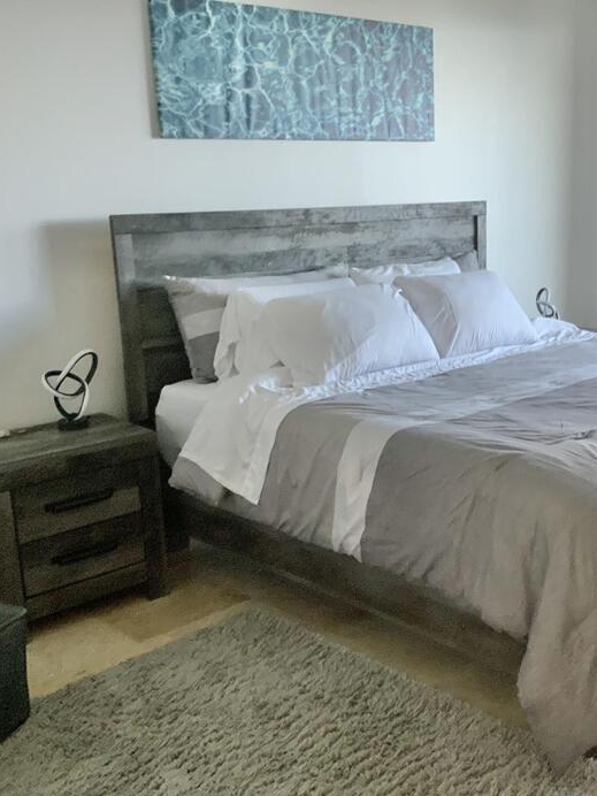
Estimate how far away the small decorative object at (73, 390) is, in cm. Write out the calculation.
Edge pixels: (82, 350), (82, 428)
Actual size ≈ 27.8 cm
Apparent size = 428 - 350 = 78 px
Focal length ≈ 990 px
Depth = focal length · actual size / apparent size = 990 · 27.8 / 78 = 352.8 cm
